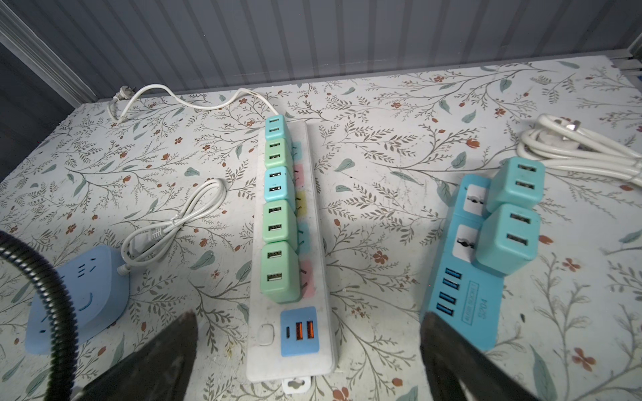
**If y counts upward from the bottom of the image, does max(y of the blue socket strip at (x=482, y=295), y of the long white power strip at (x=318, y=208)) equal the y of the blue socket strip at (x=482, y=295)?
Options: no | yes**
no

**After rotating the photo 90 degrees counterclockwise, is the blue socket strip at (x=482, y=295) lower or higher than the long white power strip at (x=318, y=208)?
Options: higher | lower**
higher

**Going by the picture, should the pale blue rounded socket block at (x=83, y=284) be shifted left or right to make it less off-centre?
Options: left | right**
right

**Seen from the wrist camera, if the gripper carried a box over to the blue socket strip at (x=482, y=295), which way would the gripper move, right or left?
Options: right | left**
right

**Would tapping the pale blue rounded socket block at (x=83, y=284) from the left move it closer to the middle of the image?
Options: no | yes**
yes

**Is the claim 'the blue socket strip at (x=482, y=295) is nearer the camera than the long white power strip at (x=318, y=208)' true?
Options: no | yes**
yes

